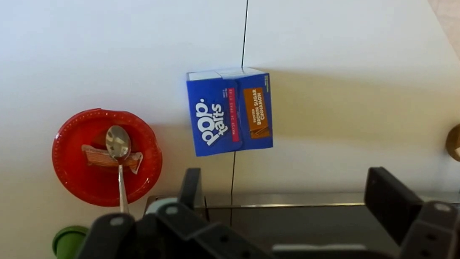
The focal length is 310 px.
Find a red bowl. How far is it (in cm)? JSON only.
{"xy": [89, 181], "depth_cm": 46.6}
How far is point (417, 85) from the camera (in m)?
0.528
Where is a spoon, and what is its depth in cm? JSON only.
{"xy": [117, 138], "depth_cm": 46.1}
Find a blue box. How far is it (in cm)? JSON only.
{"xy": [230, 91], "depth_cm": 34.8}
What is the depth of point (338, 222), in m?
0.453
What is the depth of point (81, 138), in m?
0.458
